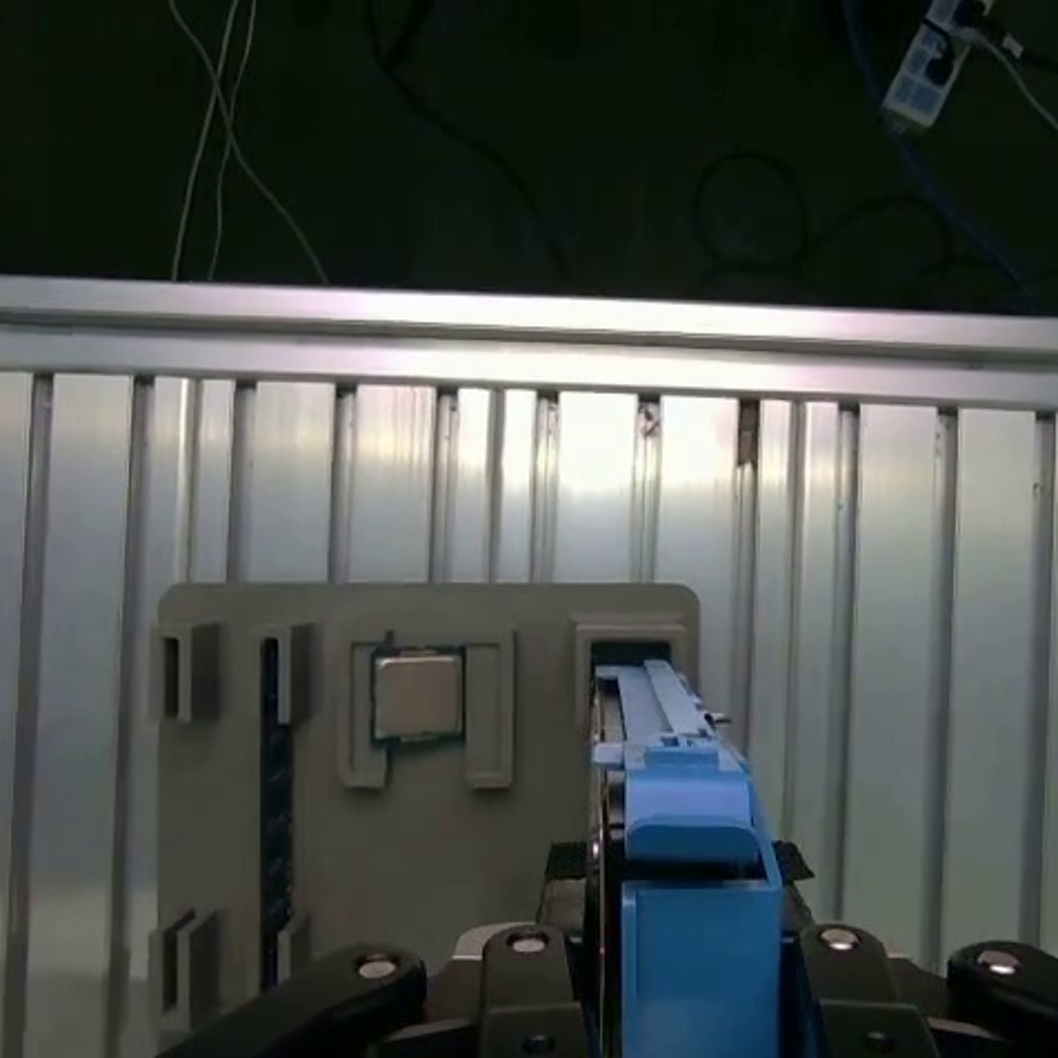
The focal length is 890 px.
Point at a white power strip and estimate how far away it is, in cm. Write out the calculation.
Position in the image: (914, 101)
Opposite edges: (908, 54), (956, 77)
Span in the image = sqrt((956 - 908)^2 + (77 - 54)^2) = 53 px
Actual span: about 7.2 cm
Depth = focal length * actual span / span in the image = 890 * 7.2 / 53 = 120.9 cm
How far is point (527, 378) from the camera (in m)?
0.350
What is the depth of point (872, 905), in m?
0.349
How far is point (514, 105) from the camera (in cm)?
118.2
